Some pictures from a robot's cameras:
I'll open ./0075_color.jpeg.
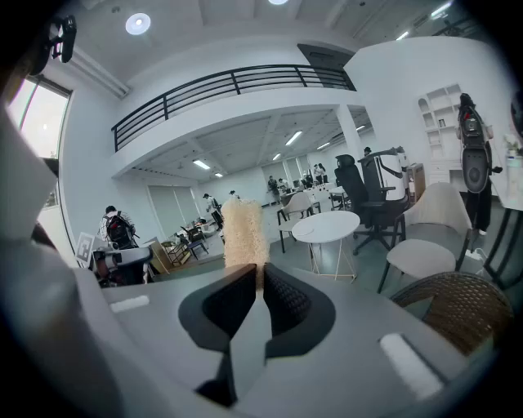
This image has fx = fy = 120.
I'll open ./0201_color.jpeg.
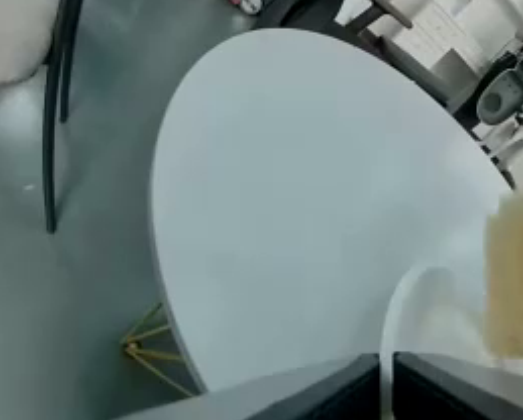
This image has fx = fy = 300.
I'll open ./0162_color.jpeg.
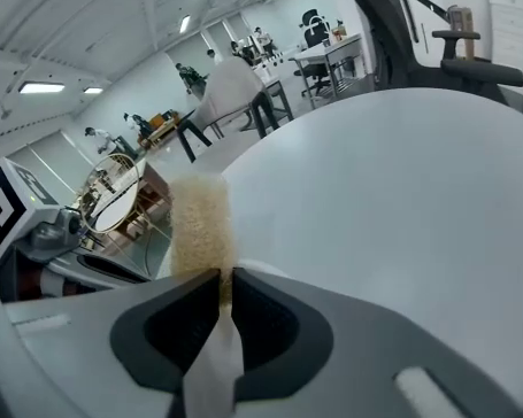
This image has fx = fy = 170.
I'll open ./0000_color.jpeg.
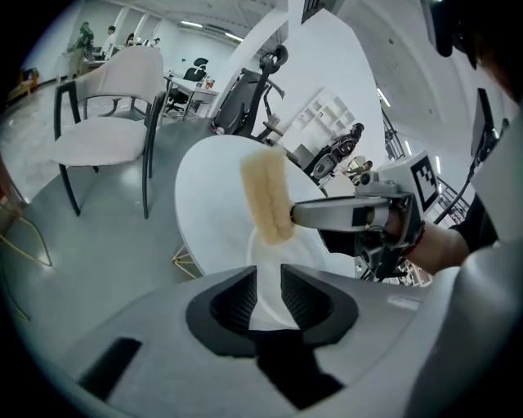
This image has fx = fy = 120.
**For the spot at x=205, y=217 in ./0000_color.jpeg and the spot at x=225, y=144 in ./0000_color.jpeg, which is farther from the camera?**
The spot at x=225, y=144 in ./0000_color.jpeg.

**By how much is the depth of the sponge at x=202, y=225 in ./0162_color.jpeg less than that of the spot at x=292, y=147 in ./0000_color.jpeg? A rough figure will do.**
232 cm.

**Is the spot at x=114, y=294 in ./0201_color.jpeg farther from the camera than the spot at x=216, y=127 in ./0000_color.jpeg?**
No.

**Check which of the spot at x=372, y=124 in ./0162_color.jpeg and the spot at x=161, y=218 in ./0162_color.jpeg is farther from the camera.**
The spot at x=161, y=218 in ./0162_color.jpeg.

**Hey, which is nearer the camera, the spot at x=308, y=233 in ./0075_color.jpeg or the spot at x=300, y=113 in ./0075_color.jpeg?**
The spot at x=308, y=233 in ./0075_color.jpeg.

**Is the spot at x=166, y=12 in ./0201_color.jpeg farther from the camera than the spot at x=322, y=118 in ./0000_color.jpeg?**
No.

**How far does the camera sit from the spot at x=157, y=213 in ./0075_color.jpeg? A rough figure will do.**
319 cm.

